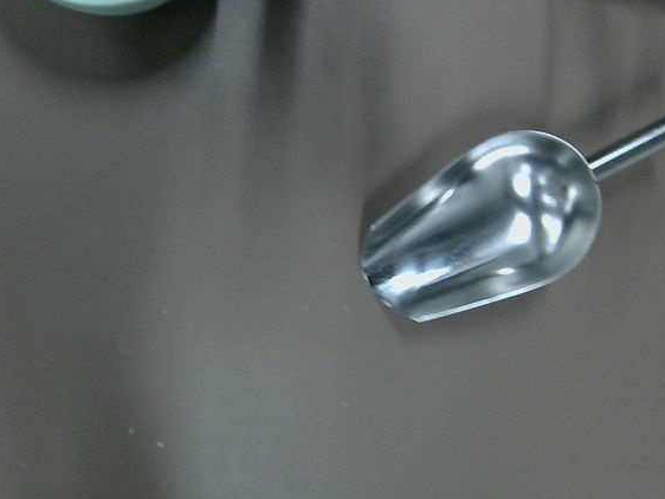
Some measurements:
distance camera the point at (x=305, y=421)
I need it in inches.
About 13.9 in
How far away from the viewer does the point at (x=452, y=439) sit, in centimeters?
About 37.2 cm
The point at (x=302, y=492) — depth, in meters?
About 0.352 m
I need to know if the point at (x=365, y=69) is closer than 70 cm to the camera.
Yep
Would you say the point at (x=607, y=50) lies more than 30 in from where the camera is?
Nope
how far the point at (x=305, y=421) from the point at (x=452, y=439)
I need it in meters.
About 0.102 m
